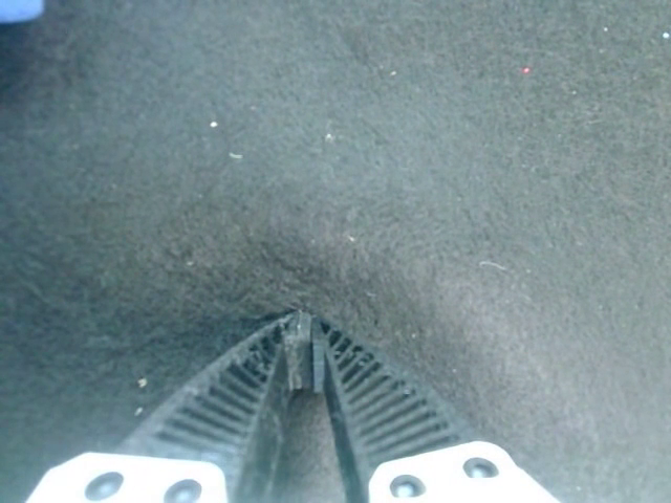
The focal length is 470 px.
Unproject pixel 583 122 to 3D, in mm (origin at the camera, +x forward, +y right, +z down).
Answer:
(141, 70, -39)

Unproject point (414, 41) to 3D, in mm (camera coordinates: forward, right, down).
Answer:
(138, 20, -61)

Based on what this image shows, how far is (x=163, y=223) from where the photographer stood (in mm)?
127

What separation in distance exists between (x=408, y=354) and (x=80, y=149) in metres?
0.10

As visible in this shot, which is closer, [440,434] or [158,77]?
[440,434]

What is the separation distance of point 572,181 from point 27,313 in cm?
15.3

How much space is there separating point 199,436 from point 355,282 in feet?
0.19

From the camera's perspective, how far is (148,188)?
0.13 m

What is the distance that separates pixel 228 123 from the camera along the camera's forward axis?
0.428ft

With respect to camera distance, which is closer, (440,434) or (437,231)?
(440,434)

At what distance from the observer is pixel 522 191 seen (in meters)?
0.14

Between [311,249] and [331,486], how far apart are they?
66 mm

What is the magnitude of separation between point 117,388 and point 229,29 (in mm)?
101

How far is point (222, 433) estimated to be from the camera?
0.09 m

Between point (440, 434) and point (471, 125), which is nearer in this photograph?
point (440, 434)

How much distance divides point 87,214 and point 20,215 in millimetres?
16

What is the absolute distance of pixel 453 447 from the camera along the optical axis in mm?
87

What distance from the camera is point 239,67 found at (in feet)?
0.43

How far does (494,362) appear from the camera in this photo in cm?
13.2

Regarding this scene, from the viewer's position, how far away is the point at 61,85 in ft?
0.41

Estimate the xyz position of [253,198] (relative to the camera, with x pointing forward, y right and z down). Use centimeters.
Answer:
(13.0, -2.6, -1.5)
